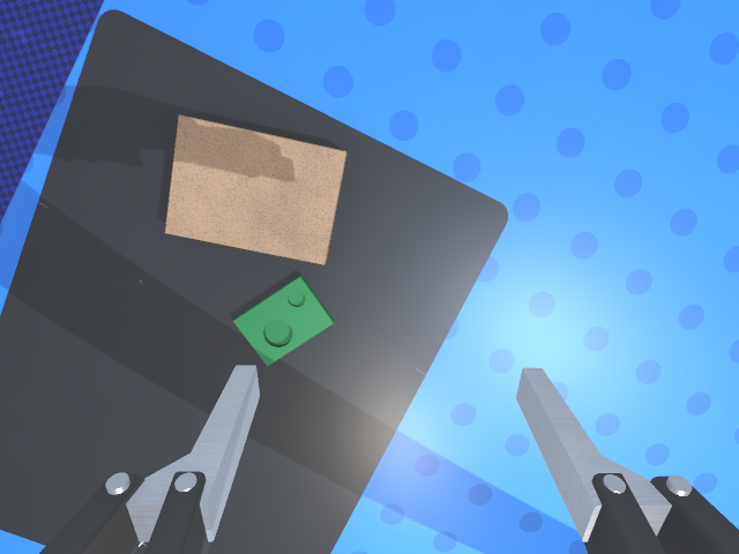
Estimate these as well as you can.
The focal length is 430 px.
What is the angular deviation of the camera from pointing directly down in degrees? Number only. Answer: 11
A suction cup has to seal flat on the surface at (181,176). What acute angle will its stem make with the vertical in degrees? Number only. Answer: 0
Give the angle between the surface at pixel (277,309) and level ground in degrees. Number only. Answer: 0
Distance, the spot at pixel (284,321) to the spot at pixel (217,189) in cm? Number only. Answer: 12
